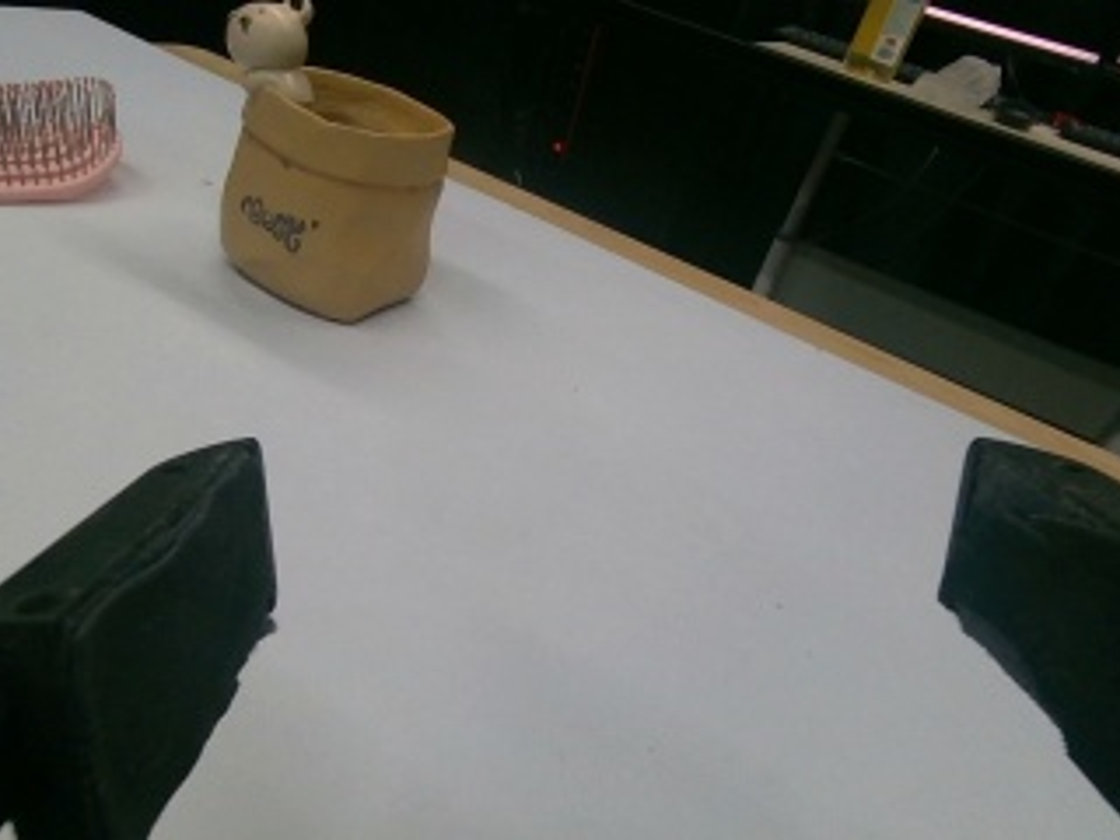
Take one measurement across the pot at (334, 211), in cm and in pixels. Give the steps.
Actual size: about 8.1 cm
Edges: (233, 159), (446, 163)
Apparent size = sqrt((446 - 233)^2 + (163 - 159)^2) = 213 px
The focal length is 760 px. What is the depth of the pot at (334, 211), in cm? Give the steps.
Distance = focal length * actual size / apparent size = 760 * 8.1 / 213 = 28.9 cm
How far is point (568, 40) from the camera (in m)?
1.852
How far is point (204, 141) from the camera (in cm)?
42.9
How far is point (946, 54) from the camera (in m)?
1.386
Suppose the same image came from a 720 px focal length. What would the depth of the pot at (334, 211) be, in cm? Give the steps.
Distance = focal length * actual size / apparent size = 720 * 8.1 / 213 = 27.4 cm
